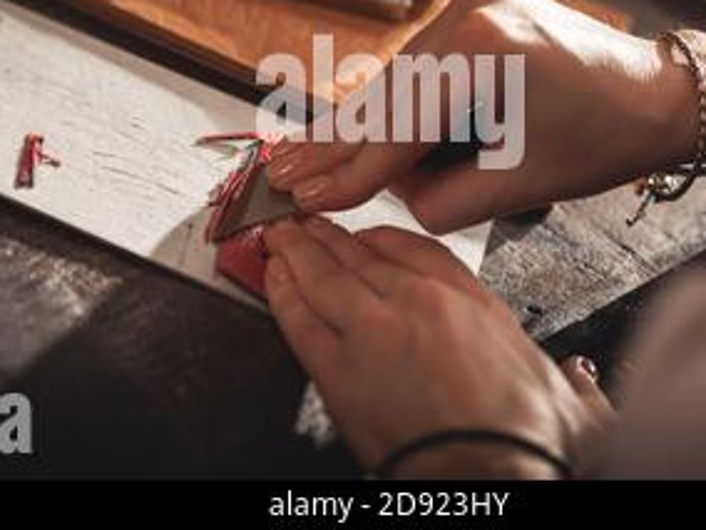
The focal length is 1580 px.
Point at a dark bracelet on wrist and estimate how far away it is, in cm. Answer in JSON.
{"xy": [471, 439], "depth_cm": 49.8}
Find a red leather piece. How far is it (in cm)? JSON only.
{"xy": [244, 260], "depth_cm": 55.6}
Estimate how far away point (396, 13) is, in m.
0.641
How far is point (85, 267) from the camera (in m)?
0.545
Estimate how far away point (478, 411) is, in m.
0.504
